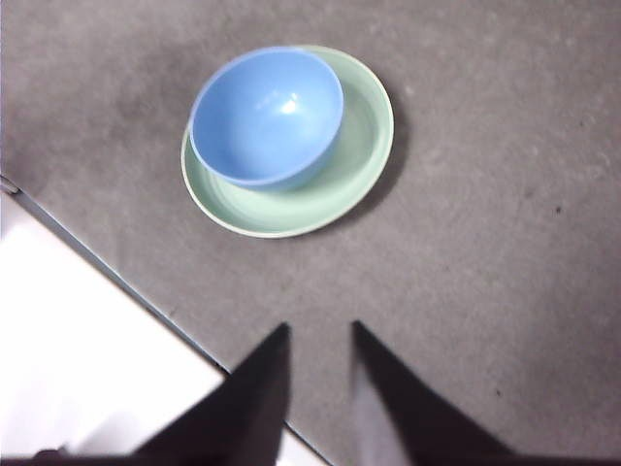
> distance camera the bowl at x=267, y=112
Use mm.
Approx. 421 mm.
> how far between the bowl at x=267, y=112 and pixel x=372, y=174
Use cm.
Approx. 12.3 cm.
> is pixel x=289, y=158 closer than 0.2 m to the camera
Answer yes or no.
No.
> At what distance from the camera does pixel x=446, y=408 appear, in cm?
Approx. 7.8 cm.
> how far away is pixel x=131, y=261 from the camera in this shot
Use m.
Approx. 0.410 m.
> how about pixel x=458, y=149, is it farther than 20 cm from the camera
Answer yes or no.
Yes.
